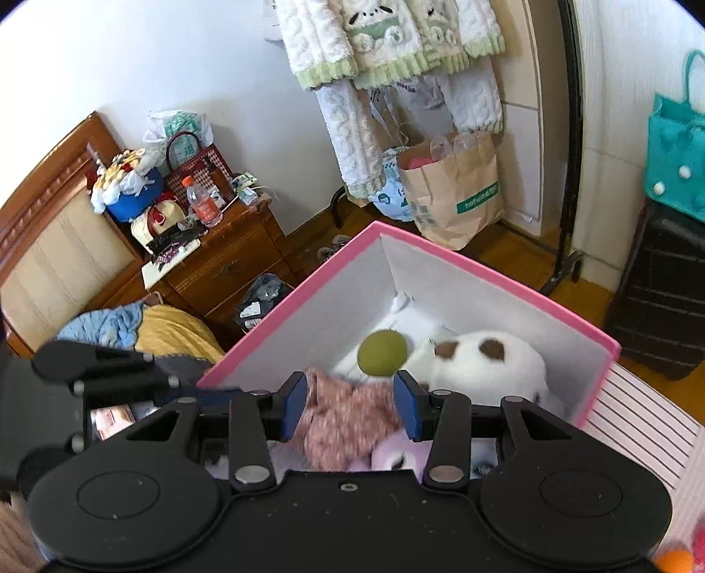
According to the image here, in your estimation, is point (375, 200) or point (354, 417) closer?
point (354, 417)

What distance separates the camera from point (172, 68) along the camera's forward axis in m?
0.806

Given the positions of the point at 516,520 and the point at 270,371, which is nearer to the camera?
the point at 516,520

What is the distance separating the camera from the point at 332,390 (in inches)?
10.24

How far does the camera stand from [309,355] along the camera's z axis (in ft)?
0.931

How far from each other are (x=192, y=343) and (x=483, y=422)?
0.922 m

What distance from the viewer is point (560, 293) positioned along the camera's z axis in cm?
96.6

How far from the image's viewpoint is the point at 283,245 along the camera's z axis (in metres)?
1.055

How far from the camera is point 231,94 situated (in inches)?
39.09

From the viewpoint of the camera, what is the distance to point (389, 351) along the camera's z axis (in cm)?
29.7

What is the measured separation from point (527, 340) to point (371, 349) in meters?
0.144

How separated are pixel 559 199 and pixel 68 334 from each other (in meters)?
1.886

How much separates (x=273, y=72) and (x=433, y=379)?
1.302 m

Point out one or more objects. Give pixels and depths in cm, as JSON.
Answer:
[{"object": "cluttered nightstand", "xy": [220, 259], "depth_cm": 95.0}, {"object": "green ball", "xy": [382, 352], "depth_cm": 29.7}, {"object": "pink floral cloth", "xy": [343, 419], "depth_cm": 21.8}, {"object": "pink-rimmed box", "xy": [283, 308], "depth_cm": 24.1}, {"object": "purple plush", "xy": [396, 456], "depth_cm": 20.4}]

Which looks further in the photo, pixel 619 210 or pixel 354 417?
pixel 619 210

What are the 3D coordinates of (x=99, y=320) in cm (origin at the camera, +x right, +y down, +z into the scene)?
(-81.1, 4.5, 85.0)

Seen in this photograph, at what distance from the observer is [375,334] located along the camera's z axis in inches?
12.22

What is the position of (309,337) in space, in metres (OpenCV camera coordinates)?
(-0.032, 0.026, 0.273)
